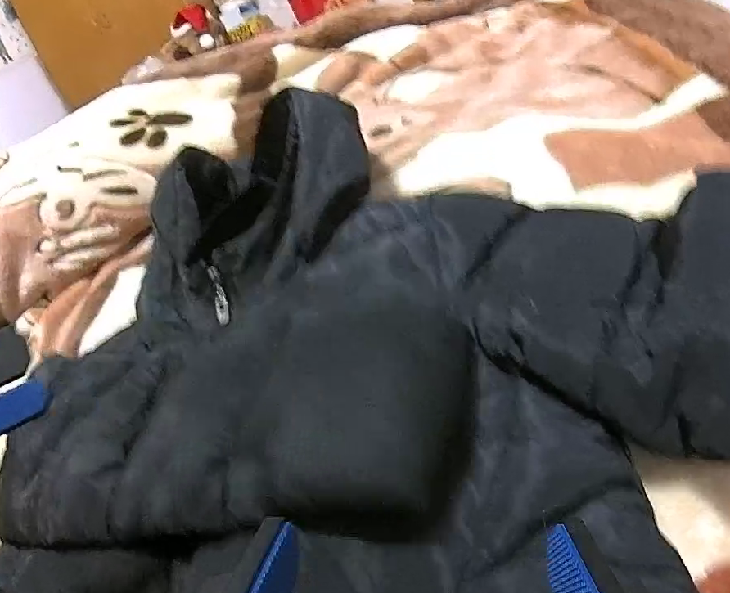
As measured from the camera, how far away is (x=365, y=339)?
0.255 metres

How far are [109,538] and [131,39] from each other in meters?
2.419

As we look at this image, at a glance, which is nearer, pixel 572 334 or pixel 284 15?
pixel 572 334

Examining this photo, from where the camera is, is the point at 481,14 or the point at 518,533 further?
the point at 481,14

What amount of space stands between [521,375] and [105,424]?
0.270 meters

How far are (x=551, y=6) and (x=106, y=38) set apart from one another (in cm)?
209.6

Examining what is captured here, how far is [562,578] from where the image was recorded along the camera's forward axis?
9.1cm

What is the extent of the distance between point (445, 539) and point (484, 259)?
167 mm

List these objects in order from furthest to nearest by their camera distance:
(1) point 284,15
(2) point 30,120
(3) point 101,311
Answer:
(1) point 284,15
(2) point 30,120
(3) point 101,311

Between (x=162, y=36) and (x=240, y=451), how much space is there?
2.359 m

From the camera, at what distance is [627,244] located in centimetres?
24.5

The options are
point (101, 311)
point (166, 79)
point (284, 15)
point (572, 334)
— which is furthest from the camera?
point (284, 15)

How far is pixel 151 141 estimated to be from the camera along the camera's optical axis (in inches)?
27.89

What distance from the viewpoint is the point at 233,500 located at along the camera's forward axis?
0.226 metres

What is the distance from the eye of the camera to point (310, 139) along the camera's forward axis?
1.299ft

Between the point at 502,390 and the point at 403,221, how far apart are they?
156mm

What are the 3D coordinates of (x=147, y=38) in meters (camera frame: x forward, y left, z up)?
(1.988, 1.023, 1.251)

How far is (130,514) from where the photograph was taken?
0.250 m

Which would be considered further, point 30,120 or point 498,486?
point 30,120

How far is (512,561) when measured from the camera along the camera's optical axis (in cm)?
16.1

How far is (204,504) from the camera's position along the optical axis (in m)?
0.236

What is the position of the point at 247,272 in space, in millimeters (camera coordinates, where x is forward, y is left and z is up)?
(384, 91, 20)

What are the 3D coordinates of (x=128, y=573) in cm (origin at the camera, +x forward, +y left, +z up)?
(24.0, 14.6, -15.3)
